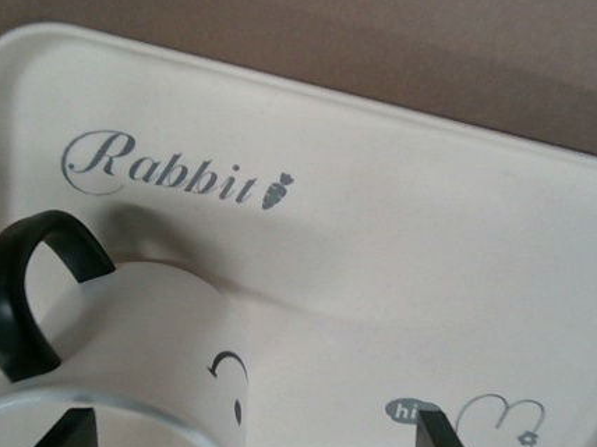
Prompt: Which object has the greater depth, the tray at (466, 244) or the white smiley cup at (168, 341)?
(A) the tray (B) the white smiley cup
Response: A

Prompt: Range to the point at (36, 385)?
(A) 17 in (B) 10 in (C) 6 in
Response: C

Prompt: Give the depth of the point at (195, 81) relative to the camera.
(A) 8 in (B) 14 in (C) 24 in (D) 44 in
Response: A

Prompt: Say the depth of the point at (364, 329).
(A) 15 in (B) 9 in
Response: B

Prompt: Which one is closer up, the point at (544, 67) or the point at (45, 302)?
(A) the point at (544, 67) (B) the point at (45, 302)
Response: A

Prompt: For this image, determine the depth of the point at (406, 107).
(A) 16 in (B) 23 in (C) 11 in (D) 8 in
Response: D

